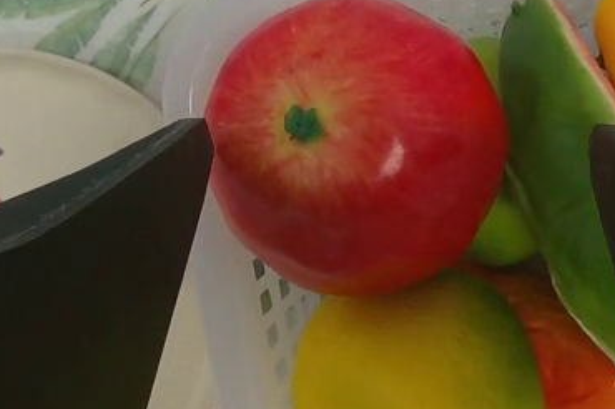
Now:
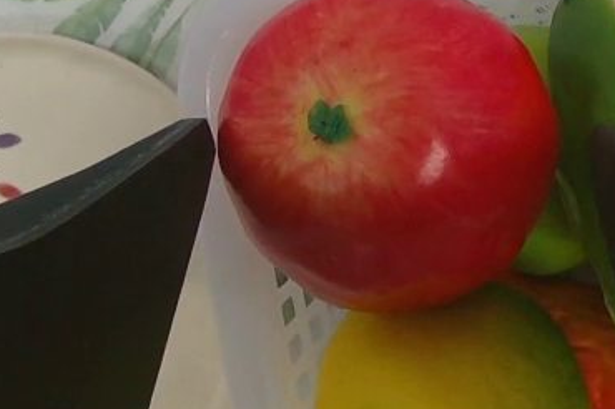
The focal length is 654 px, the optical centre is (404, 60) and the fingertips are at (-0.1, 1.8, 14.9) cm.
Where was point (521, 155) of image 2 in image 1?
[472, 151]
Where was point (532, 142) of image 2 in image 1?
[482, 139]
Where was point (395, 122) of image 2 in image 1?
[361, 122]
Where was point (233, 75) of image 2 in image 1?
[216, 84]
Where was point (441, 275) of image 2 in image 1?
[403, 258]
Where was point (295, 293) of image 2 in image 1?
[271, 285]
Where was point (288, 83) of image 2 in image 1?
[266, 90]
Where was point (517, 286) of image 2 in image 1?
[475, 275]
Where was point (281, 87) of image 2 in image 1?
[260, 93]
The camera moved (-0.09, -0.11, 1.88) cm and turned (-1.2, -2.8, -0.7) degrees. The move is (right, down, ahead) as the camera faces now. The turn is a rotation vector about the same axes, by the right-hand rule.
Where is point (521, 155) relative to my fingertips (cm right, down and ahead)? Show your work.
In image 1: (472, 151)
Lens distortion: small
Corrected for the turn = (472, 151) rotated by (1.2, 2.8, 0.7) degrees = (503, 139)
Disparity in x = 503 - 521 = -18 px
Pixels from centre = 503 - 404 = 99 px
Depth = (focal length * move right - pixels from centre * move ahead) / disparity = (654 * (-0.09) - 99 * 1.88) / (-18) = (-58.86 - 186.12) / (-18) = -244.98 / (-18) = 13.6 cm
Right of the camera = (x - centre x) * depth / focal length = (521 - 404) * 13.6 / 654 = 2.4 cm
Down from the camera = (y - centre y) * depth / focal length = (155 - 60) * 13.6 / 654 = 2.0 cm
From the fingertips = (right, down, depth) - fingertips = (2.4, 2.0, 13.6) - (-0.1, 1.8, 14.9) = (2.5, 0.2, -1.3) cm
Is that point where the fingertips would close? maybe
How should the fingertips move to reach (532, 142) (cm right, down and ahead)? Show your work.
In image 1: (482, 139)
Lens distortion: small, but there's too little parallax to triangulate reliably
Depth ~ 13.5 cm
Right of the camera = (x - centre x) * depth / focal length = (532 - 404) * 13.5 / 654 = 2.6 cm
Down from the camera = (y - centre y) * depth / focal length = (142 - 60) * 13.5 / 654 = 1.7 cm
From the fingertips = (right, down, depth) - fingertips = (2.6, 1.7, 13.5) - (-0.1, 1.8, 14.9) = (2.7, -0.1, -1.4) cm
Is that point where the fingertips would close? maybe
